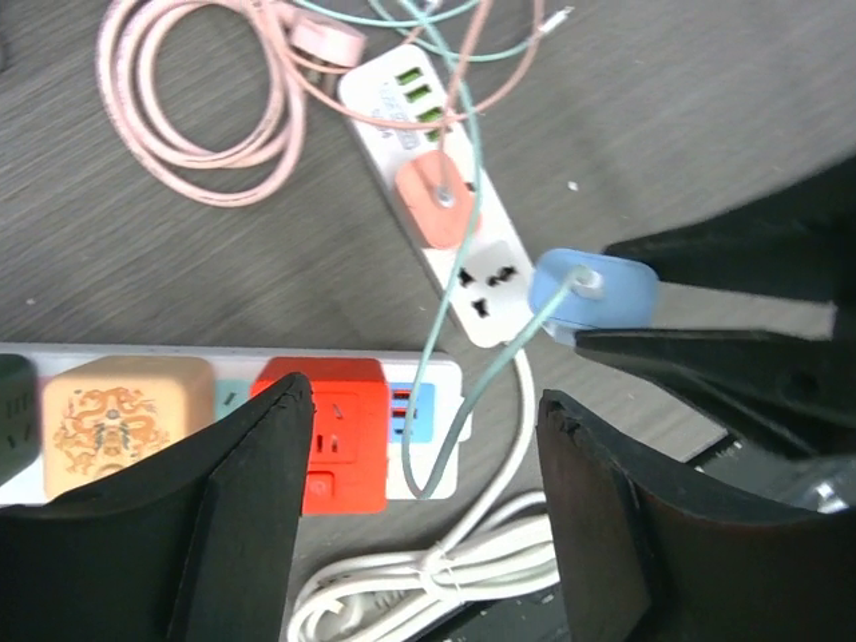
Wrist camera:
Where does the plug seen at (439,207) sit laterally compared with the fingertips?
Right: 0.4 cm
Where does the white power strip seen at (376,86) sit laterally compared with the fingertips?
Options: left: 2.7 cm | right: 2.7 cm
left: 2.7 cm
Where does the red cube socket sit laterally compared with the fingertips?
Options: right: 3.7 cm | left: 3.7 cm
left: 3.7 cm
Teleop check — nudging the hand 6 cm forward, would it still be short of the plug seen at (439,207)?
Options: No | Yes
Yes
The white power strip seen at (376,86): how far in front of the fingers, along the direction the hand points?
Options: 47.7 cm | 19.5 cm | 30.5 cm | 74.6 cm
19.5 cm
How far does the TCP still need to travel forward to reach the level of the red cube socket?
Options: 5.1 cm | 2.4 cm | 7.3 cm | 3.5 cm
2.4 cm
